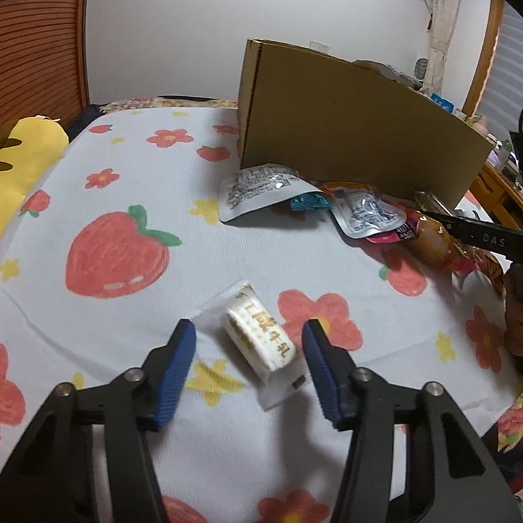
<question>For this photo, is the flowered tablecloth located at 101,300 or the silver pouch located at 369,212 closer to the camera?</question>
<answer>the flowered tablecloth</answer>
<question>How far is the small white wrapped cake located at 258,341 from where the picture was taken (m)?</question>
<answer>0.113 m</answer>
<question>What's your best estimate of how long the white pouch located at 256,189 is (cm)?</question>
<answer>6.7 cm</answer>
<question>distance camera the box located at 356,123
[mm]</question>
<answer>185 mm</answer>
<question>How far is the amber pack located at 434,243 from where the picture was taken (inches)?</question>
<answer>6.5 in</answer>
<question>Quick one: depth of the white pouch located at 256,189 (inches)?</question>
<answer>7.2 in</answer>
